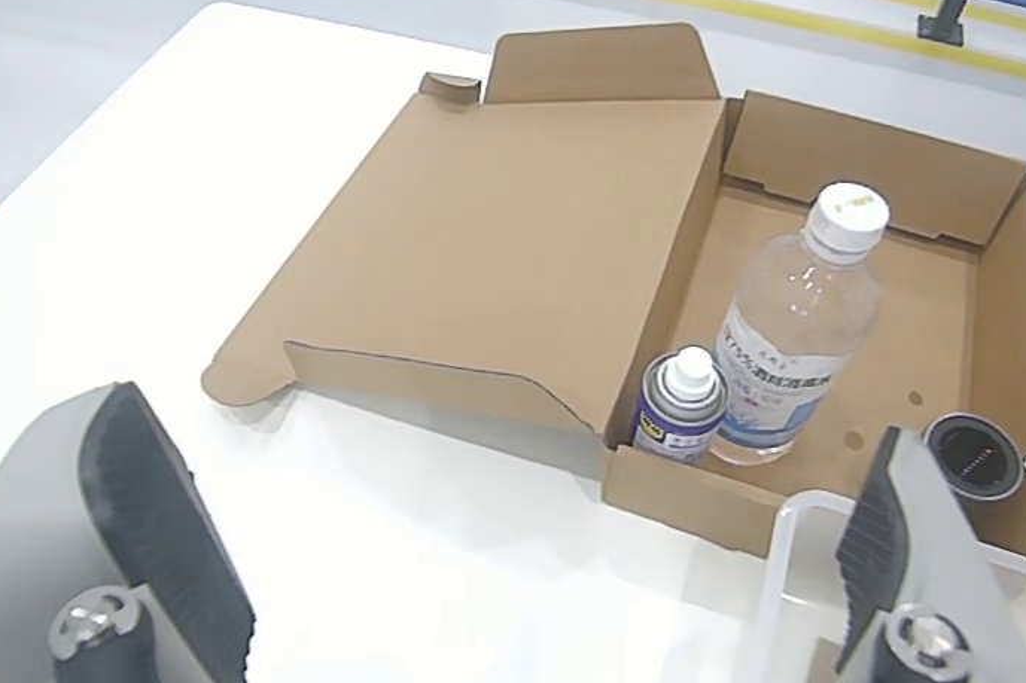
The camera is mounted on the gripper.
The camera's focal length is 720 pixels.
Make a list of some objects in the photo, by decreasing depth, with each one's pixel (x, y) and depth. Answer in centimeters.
- black round container: [980, 462]; 36.4 cm
- small spray can: [682, 399]; 34.0 cm
- clear plastic bottle: [806, 301]; 32.1 cm

